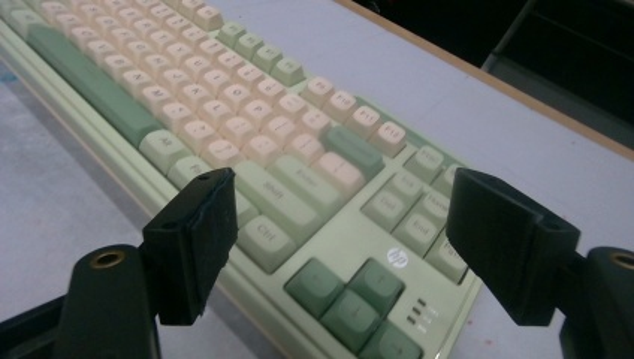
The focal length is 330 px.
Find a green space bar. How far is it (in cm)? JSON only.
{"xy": [106, 96], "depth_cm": 17.3}
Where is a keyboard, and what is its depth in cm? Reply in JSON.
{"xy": [181, 97], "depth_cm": 19.0}
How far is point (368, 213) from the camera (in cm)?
16.4
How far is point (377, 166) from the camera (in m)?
0.182
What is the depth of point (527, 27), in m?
1.329
